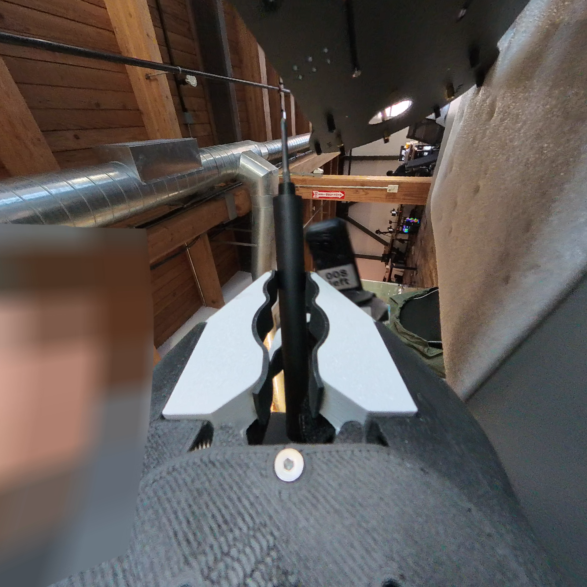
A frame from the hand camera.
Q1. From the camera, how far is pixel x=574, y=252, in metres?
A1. 0.08m

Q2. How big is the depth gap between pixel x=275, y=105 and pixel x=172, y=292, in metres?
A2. 1.24m

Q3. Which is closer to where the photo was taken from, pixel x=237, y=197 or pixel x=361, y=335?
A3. Pixel x=361, y=335

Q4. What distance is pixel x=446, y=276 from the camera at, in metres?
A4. 0.22m

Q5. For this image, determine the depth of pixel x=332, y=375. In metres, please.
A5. 0.07m

